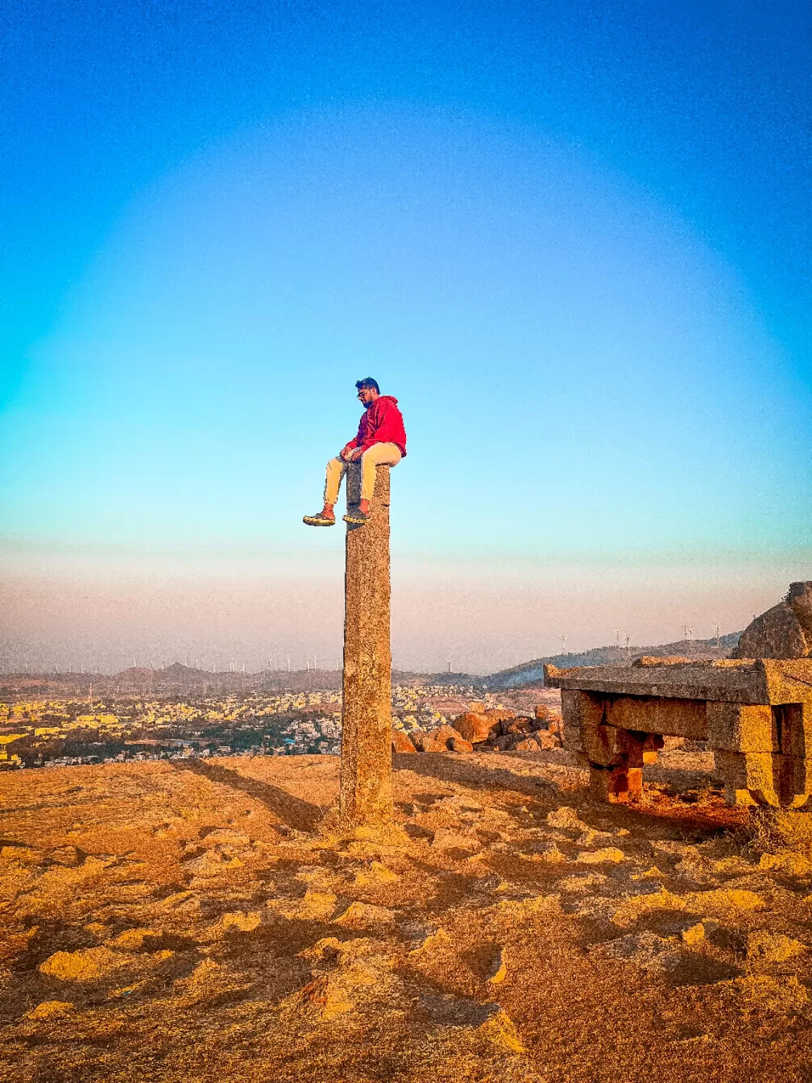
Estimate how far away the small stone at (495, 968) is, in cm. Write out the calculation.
Endpoints: (505, 948), (493, 984)
Real span ≈ 20.0 cm
Span in the image = √((505 - 493)² + (984 - 948)²) = 38 px
Focal length ≈ 640 px
Depth = focal length × real span / span in the image = 640 × 20.0 / 38 = 336.8 cm
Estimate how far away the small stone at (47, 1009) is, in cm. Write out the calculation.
Endpoints: (28, 1013), (73, 1005)
Real span ≈ 21.0 cm
Span in the image = √((73 - 28)² + (1013 - 1005)²) = 46 px
Depth = focal length × real span / span in the image = 640 × 21.0 / 46 = 292.2 cm
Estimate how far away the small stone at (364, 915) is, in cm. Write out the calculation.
Endpoints: (333, 920), (394, 911)
Real span ≈ 39.9 cm
Span in the image = √((394 - 333)² + (920 - 911)²) = 62 px
Depth = focal length × real span / span in the image = 640 × 39.9 / 62 = 411.9 cm
